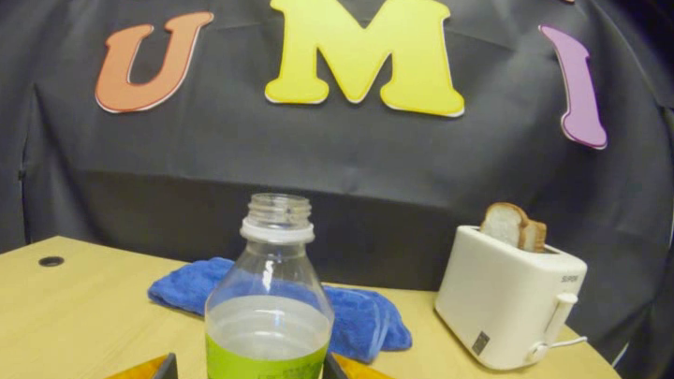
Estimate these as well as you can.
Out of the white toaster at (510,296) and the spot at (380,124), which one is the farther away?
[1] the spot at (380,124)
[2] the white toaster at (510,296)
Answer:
[1] the spot at (380,124)
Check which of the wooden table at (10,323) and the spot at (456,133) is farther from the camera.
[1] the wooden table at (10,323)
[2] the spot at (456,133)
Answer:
[2] the spot at (456,133)
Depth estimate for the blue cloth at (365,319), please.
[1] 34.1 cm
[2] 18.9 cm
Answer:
[1] 34.1 cm
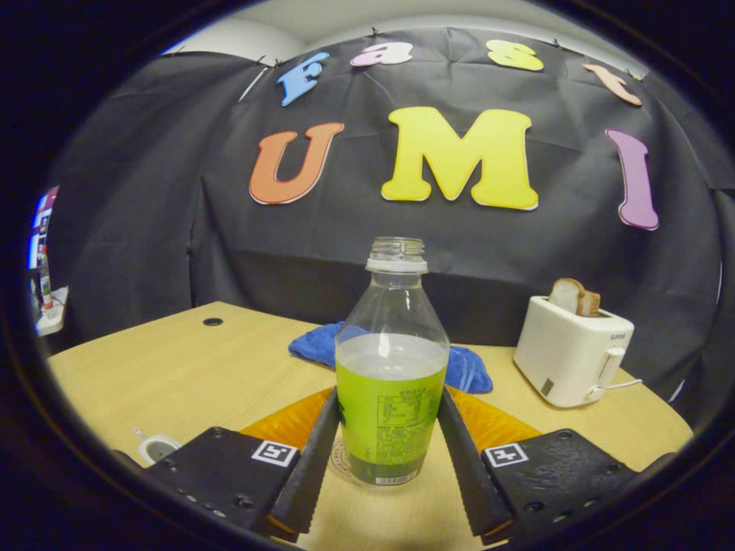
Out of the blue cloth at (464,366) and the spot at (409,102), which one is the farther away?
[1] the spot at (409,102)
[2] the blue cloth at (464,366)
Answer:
[1] the spot at (409,102)
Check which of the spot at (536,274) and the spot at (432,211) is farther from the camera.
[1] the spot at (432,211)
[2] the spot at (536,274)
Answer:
[1] the spot at (432,211)
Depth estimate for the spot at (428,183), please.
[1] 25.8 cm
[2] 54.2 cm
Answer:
[2] 54.2 cm
